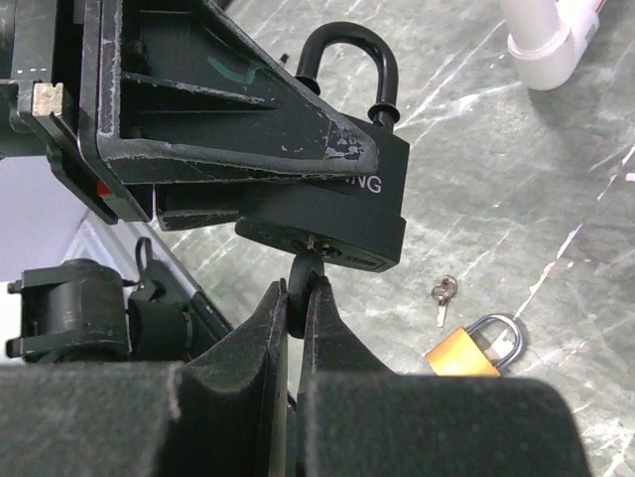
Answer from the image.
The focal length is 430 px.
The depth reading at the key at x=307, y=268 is 14 cm.
